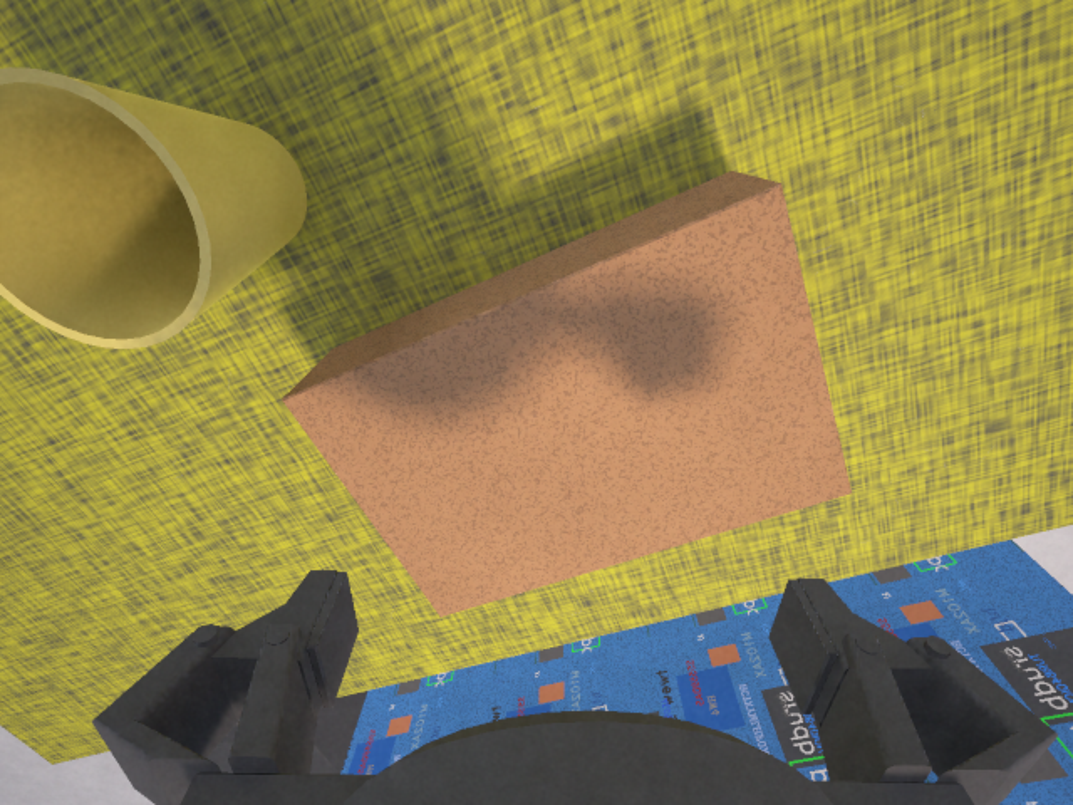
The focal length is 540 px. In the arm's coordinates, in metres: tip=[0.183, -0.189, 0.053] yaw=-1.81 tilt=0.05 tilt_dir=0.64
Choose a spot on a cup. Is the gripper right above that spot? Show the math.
Cup: at (124, 210)
Spot straight below the gripper: (563, 441)
Error right in the image ≈ -0.160 m
Error up in the image ≈ 0.078 m
Image right, in the arm's axes = (cos(yaw), sin(yaw)) = (cos(-1.81), sin(-1.81)) = (-0.237, -0.972)
Image up, in the arm's axes = (-sin(yaw), cos(yaw)) = (0.972, -0.237)
Move = error right × image right + error up × image up = -0.160 × (-0.237, -0.972) + 0.078 × (0.972, -0.237) = (0.114, 0.137) m
Goal = tip + move = (0.183, -0.189) + (0.114, 0.137) = (0.297, -0.052) m
Distance to move = √(0.114² + 0.137²) = 0.178 m
Lined up (within 0.02 m)? 0.178 ≥ 0.02, so no
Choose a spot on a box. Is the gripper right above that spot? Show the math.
Box: at (589, 401)
Spot straight below the gripper: (563, 441)
Error right in the image ≈ 0.009 m
Error up in the image ≈ 0.018 m
Image right, in the arm's axes = (cos(yaw), sin(yaw)) = (cos(-1.81), sin(-1.81)) = (-0.237, -0.972)
Image up, in the arm's axes = (-sin(yaw), cos(yaw)) = (0.972, -0.237)
Move = error right × image right + error up × image up = 0.009 × (-0.237, -0.972) + 0.018 × (0.972, -0.237) = (0.015, -0.013) m
Goal = tip + move = (0.183, -0.189) + (0.015, -0.013) = (0.198, -0.202) m
Distance to move = √(0.015² + (-0.013)²) = 0.01985 m
Lined up (within 0.02 m)? 0.01985 < 0.02, so yes
